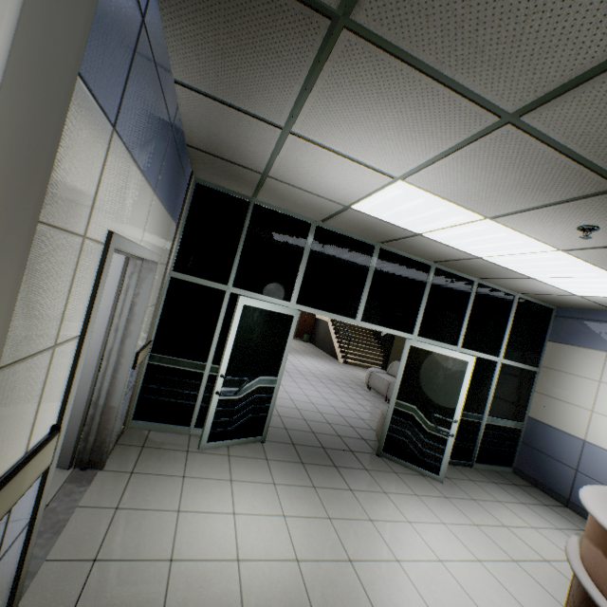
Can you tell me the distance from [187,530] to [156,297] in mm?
2390

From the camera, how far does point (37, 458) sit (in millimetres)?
1342

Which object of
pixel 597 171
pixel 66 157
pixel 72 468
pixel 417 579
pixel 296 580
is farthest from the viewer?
pixel 72 468

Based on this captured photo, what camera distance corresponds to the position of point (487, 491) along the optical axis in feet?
15.5

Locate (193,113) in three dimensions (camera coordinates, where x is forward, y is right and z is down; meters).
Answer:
(2.36, -0.85, -1.48)

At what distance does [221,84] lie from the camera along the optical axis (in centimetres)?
194

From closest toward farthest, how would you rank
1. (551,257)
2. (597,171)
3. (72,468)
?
(597,171)
(72,468)
(551,257)

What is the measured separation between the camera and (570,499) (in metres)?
4.93

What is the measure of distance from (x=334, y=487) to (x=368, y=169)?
11.8ft

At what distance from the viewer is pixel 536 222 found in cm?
265

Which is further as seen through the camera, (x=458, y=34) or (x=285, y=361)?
(x=285, y=361)

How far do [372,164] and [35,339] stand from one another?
237cm

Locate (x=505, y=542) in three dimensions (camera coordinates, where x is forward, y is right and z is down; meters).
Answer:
(3.55, 2.37, 2.79)

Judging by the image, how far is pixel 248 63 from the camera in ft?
5.54

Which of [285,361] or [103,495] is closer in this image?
[103,495]

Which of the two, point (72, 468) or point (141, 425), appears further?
point (141, 425)

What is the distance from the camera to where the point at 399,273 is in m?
4.86

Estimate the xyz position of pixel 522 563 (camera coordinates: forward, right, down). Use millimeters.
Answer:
(3240, 2334, 2780)

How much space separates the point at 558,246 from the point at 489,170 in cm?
162

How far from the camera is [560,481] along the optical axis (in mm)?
5113

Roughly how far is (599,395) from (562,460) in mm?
1255

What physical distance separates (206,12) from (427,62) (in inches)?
42.0

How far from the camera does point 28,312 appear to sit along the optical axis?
1.08 meters
